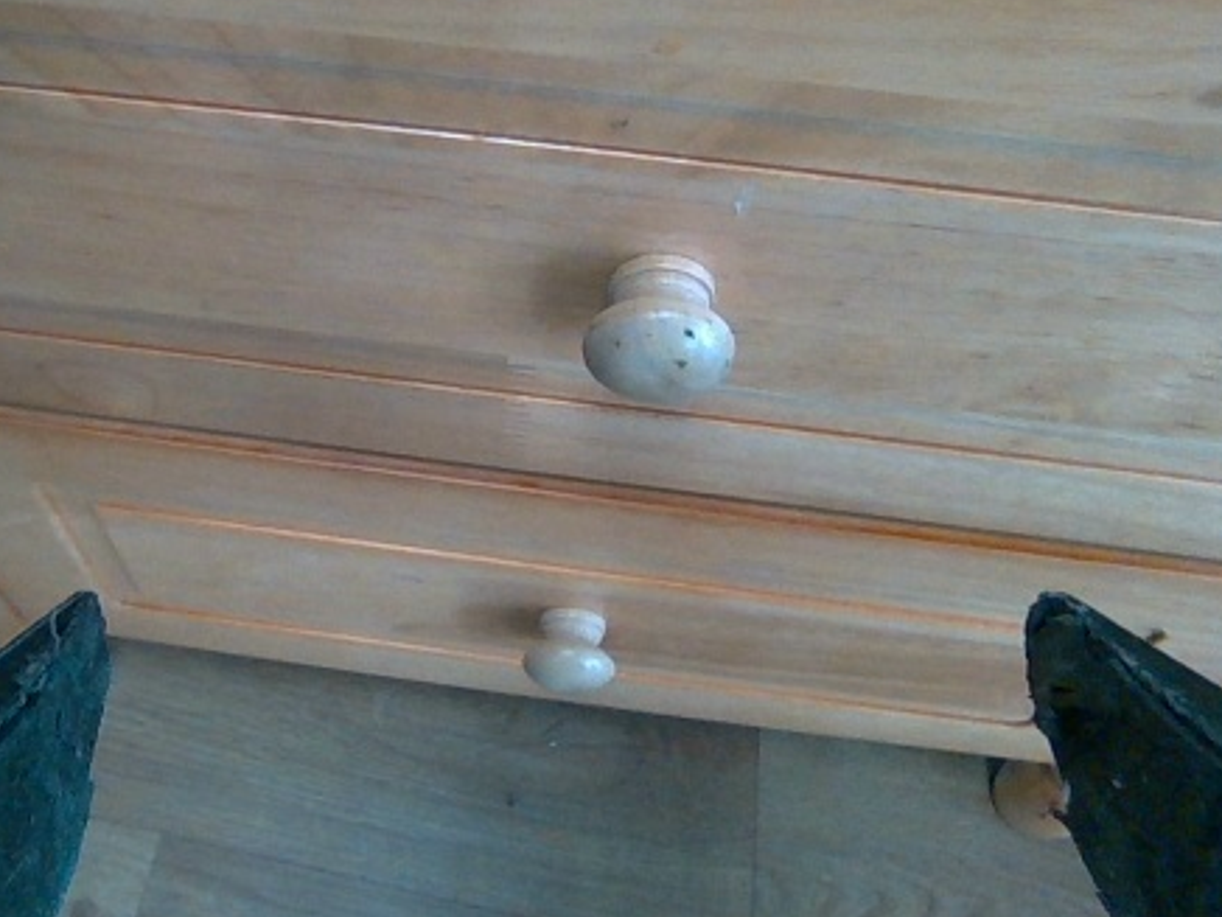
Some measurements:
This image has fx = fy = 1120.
Is the round knob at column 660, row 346 too wide to grasp if the fingers open to 0.47 inches? Return a boolean.
true
What displacement of the drawer at column 808, row 623, in camera-frame left/right, up/down and forward/back, would make it coincide with the round knob at column 660, row 346?
2.4 inches to the left, 2.8 inches up, 4.8 inches back
